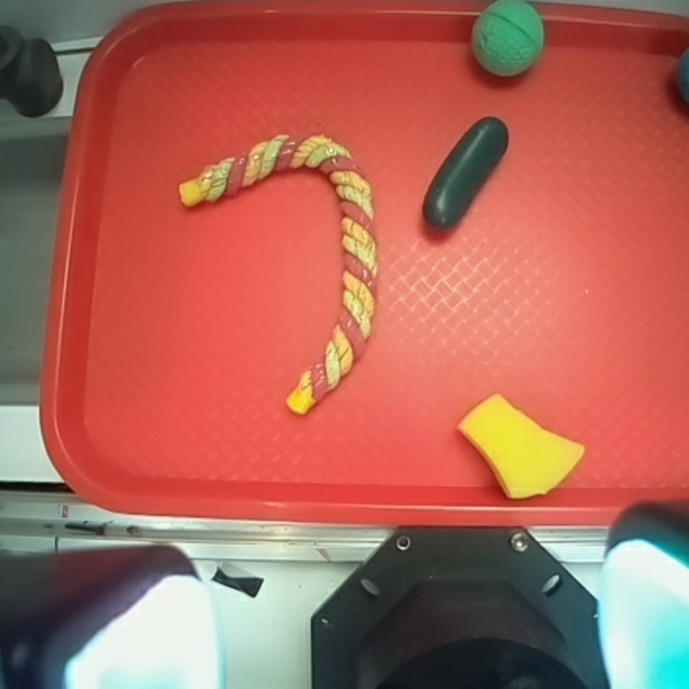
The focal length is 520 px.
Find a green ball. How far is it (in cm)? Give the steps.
Position in the image: (507, 38)
Edges: (473, 37), (543, 37)
Span in the image = 543 − 473 = 70 px
Actual span ≈ 4.0 cm
Depth = focal length × actual span / span in the image = 520 × 4.0 / 70 = 29.7 cm
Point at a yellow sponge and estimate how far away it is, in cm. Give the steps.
Position in the image: (520, 444)
Edges: (479, 405), (557, 484)
Span in the image = √((557 − 479)² + (484 − 405)²) = 111 px
Actual span ≈ 5.5 cm
Depth = focal length × actual span / span in the image = 520 × 5.5 / 111 = 25.8 cm
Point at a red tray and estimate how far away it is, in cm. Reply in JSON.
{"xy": [630, 394], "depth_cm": 28.7}
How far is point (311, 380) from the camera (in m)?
0.274
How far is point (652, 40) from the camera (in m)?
0.302
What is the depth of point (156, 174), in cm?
29.3
